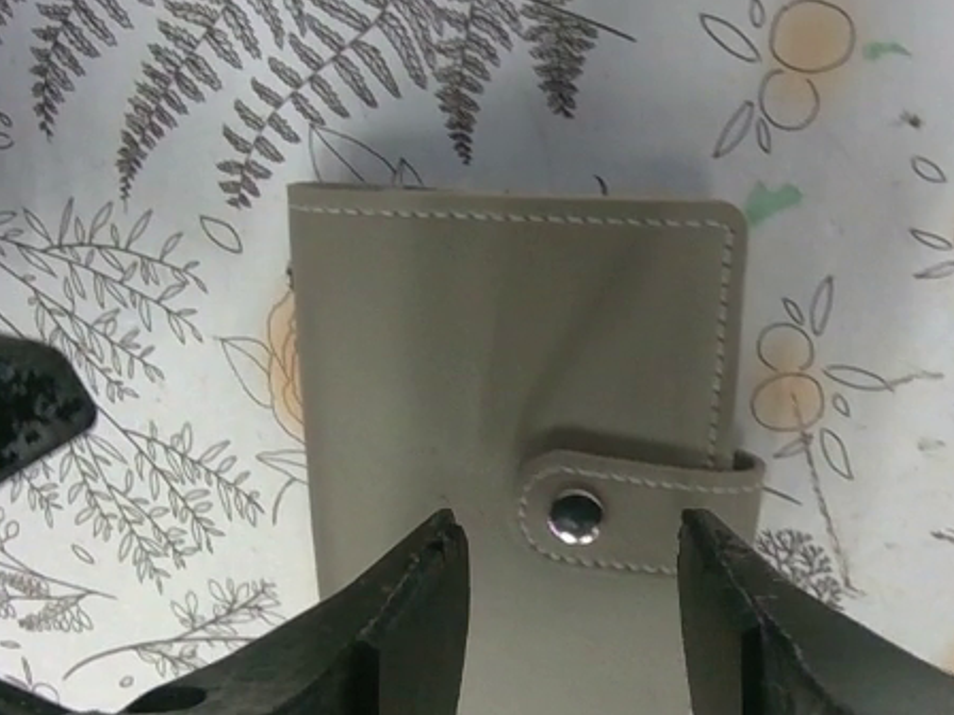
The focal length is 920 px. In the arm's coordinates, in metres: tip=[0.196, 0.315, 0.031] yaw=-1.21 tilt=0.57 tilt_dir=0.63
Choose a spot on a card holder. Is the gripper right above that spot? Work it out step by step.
Card holder: at (514, 318)
Spot straight below the gripper: (579, 514)
Offset right in the image ≈ -0.010 m
Offset up in the image ≈ 0.033 m
Image right, in the arm's axes = (cos(yaw), sin(yaw)) = (cos(-1.21), sin(-1.21)) = (0.353, -0.936)
Image up, in the arm's axes = (-sin(yaw), cos(yaw)) = (0.936, 0.353)
Move = offset right × image right + offset up × image up = -0.010 × (0.353, -0.936) + 0.033 × (0.936, 0.353) = (0.027, 0.021) m
Goal = tip + move = (0.196, 0.315) + (0.027, 0.021) = (0.223, 0.336) m
Distance to move = √(0.027² + 0.021²) = 0.034 m
Lined up (within 0.02 m)? 0.034 ≥ 0.02, so no
